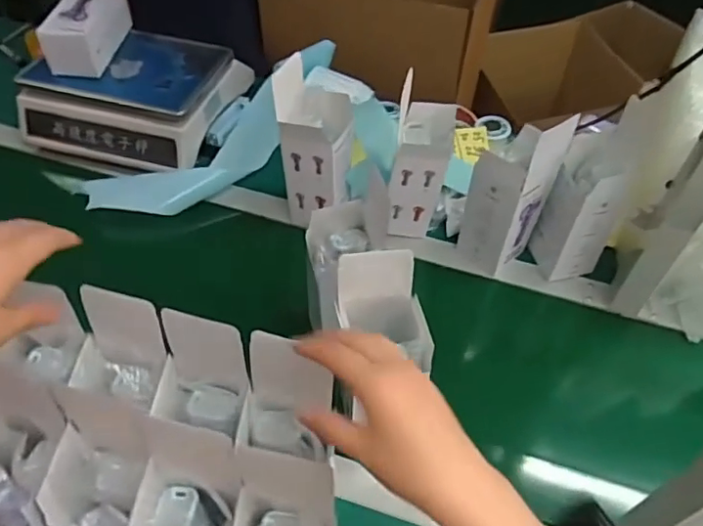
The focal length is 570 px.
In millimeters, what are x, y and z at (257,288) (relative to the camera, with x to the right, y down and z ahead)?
(-155, 43, 947)

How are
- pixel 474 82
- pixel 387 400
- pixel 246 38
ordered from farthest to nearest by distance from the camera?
pixel 474 82 > pixel 246 38 > pixel 387 400

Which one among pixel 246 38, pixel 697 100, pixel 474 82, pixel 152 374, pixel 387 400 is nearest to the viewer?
pixel 387 400

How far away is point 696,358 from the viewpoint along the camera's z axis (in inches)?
30.77

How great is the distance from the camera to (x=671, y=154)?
647 mm

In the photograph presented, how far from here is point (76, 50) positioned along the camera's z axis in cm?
82.9

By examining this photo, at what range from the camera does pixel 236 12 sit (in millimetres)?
1039

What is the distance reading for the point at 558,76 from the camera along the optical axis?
1691 millimetres

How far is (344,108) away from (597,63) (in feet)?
3.75

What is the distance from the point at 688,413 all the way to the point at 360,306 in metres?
0.61

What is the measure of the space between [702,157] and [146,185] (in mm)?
737

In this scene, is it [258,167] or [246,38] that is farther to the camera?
[246,38]

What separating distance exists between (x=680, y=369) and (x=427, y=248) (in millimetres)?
401

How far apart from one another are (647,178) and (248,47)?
2.443 ft

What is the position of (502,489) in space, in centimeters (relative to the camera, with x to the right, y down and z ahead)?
(8.3, 12.5, 31.3)

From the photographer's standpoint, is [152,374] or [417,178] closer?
[152,374]

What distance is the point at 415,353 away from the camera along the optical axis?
52.4 cm

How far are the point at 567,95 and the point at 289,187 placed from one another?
1218mm

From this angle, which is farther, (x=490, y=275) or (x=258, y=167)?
(x=258, y=167)

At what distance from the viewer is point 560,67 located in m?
1.68

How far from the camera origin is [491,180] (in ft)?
2.28

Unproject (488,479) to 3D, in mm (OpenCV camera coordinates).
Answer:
(75, 119, 314)

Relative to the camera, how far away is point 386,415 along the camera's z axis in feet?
1.05
